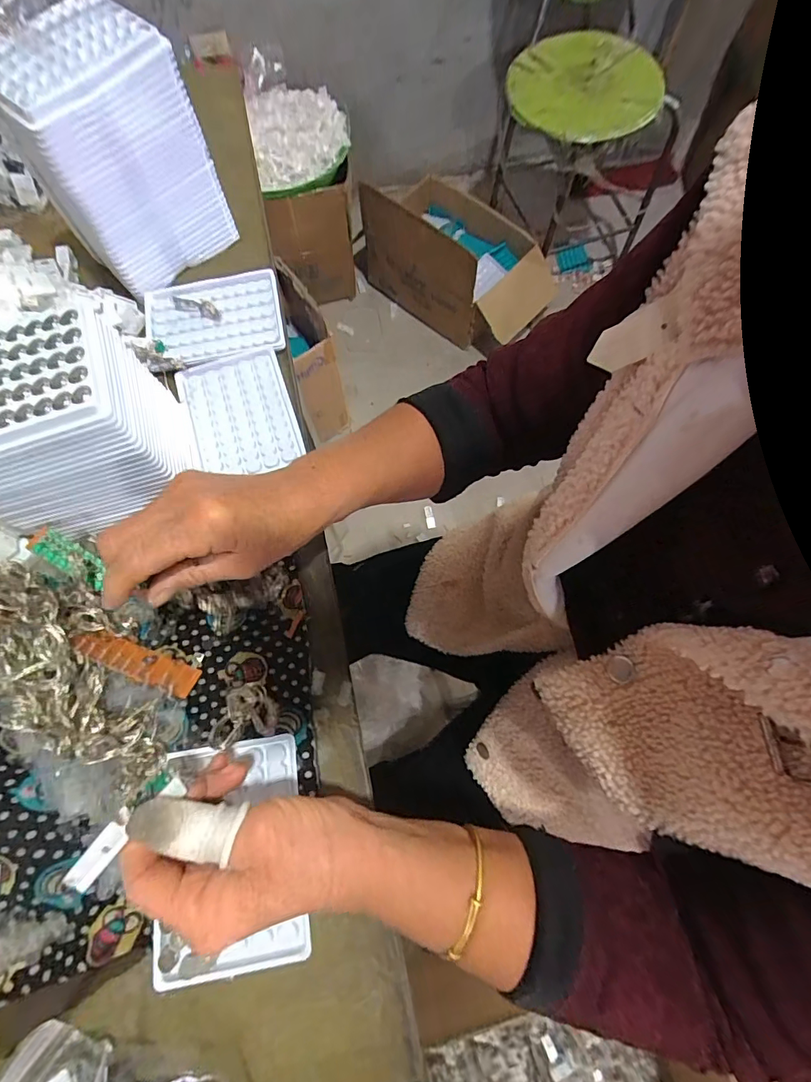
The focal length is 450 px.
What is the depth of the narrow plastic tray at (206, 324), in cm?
44.4
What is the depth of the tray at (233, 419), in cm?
41.4
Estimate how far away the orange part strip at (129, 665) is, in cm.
33.3
